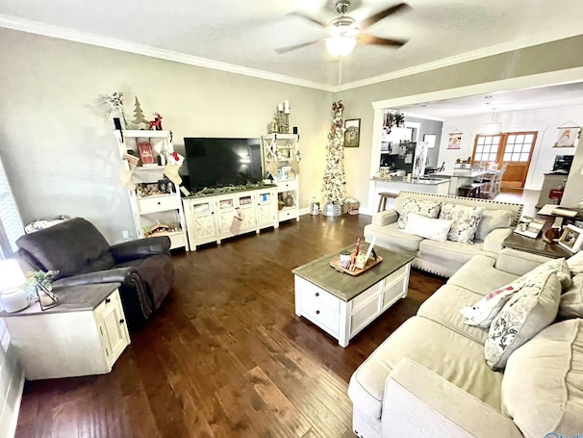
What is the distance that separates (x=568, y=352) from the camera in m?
0.88

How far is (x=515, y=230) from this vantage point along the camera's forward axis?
2448mm

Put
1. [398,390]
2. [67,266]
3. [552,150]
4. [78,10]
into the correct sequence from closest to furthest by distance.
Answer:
1. [398,390]
2. [67,266]
3. [78,10]
4. [552,150]

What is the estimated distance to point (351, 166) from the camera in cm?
579

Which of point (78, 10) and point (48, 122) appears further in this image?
point (48, 122)

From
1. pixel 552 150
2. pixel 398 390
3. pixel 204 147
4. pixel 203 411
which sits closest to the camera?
pixel 398 390

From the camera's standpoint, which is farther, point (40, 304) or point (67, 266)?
point (67, 266)

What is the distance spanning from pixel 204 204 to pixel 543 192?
7481 millimetres

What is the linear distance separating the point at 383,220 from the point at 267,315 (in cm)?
191

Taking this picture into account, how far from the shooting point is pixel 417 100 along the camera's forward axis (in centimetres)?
445

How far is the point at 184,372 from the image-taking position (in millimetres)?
1747

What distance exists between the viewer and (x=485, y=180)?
22.2ft

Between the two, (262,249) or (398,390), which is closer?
(398,390)

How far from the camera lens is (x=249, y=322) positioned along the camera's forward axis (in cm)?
222

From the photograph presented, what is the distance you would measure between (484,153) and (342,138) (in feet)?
22.2

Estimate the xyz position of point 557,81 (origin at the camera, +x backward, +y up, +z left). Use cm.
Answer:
(-317, 170, -329)

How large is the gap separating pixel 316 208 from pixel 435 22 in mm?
3606

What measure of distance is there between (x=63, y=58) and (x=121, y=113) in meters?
0.71

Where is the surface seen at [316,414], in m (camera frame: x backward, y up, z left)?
(-1.45, -1.11, -0.15)

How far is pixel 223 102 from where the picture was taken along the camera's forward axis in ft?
13.8

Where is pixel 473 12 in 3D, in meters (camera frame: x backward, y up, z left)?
(-2.55, 2.03, -1.80)

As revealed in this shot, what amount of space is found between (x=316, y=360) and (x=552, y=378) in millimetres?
1308

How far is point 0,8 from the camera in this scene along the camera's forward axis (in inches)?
94.5
